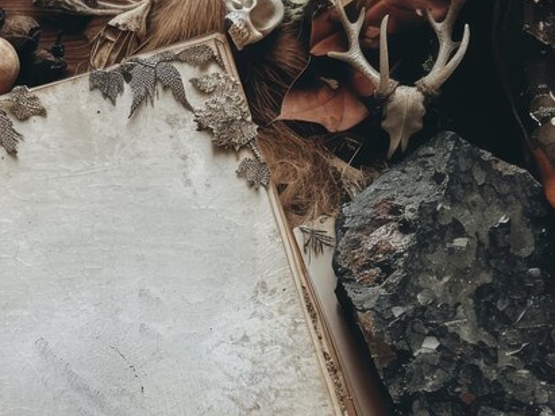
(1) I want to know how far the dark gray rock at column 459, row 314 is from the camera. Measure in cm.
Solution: 48.1
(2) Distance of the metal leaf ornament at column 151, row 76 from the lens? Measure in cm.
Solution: 49.3
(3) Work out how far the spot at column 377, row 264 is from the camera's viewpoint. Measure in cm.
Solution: 48.4
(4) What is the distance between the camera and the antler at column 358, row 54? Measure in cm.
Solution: 49.2
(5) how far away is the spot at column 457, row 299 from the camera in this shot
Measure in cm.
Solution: 48.1
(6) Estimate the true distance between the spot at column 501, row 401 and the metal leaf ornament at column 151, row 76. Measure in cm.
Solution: 17.1
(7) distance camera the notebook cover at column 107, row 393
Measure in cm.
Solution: 48.2
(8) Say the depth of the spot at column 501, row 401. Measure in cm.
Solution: 48.0
